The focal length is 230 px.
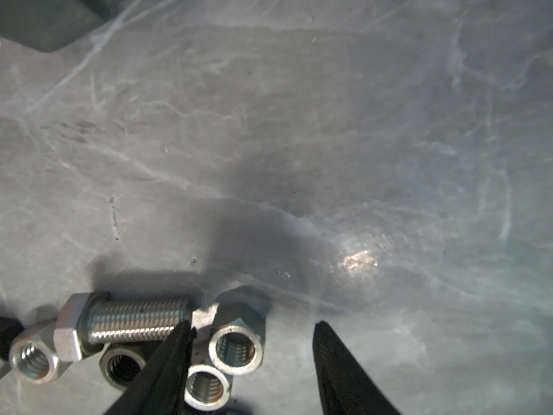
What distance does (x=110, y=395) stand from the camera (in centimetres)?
11.7

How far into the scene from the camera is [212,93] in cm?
8.8

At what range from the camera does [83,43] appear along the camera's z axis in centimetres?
8.2

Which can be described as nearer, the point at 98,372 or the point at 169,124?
the point at 169,124

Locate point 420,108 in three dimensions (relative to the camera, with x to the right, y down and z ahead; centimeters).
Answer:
(5.3, -3.5, 9.2)

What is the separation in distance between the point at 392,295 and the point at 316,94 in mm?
86

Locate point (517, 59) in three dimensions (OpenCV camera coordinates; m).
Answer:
(0.084, -0.049, 0.090)

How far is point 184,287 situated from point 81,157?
7.0 centimetres

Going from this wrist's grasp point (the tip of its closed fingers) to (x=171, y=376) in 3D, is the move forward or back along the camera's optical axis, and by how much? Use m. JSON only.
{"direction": "back", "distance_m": 0.023}

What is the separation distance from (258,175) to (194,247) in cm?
4.1

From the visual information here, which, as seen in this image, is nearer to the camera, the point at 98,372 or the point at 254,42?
the point at 254,42

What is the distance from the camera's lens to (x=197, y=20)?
3.24 inches

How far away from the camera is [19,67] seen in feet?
0.271

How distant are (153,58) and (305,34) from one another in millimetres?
58

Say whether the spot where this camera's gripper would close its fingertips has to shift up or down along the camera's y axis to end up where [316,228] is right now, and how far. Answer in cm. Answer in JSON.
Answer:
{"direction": "up", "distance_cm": 4.0}

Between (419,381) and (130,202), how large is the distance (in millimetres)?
154

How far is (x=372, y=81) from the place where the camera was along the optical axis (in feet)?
0.294

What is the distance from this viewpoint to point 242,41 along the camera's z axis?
8.5 cm

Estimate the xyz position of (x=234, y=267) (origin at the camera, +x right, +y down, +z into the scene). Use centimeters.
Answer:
(-1.9, 2.5, 10.3)

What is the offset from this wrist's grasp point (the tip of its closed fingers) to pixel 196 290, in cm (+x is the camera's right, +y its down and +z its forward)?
(-2.6, -1.3, 1.0)

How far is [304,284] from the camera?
0.106 meters

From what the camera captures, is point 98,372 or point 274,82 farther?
point 98,372

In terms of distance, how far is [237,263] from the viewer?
0.103 meters

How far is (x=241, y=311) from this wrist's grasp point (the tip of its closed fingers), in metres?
0.010

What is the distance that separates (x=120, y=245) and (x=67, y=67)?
71 millimetres
